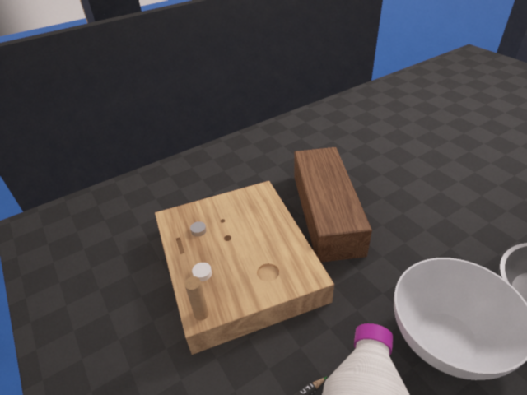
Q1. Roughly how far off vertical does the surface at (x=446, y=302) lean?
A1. 48°

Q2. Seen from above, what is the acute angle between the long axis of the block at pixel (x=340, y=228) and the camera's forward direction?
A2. 4°

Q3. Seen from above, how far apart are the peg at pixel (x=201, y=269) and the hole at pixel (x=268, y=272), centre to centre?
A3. 65 mm

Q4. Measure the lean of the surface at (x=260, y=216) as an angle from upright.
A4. 90°

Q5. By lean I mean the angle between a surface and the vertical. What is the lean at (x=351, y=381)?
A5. 64°

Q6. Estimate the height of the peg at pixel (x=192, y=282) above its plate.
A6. 47 mm

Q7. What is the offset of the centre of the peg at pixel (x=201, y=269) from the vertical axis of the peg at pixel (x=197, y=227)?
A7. 59 mm

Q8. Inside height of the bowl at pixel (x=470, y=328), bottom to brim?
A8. 46 mm

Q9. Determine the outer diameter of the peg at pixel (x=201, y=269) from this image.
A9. 18 mm

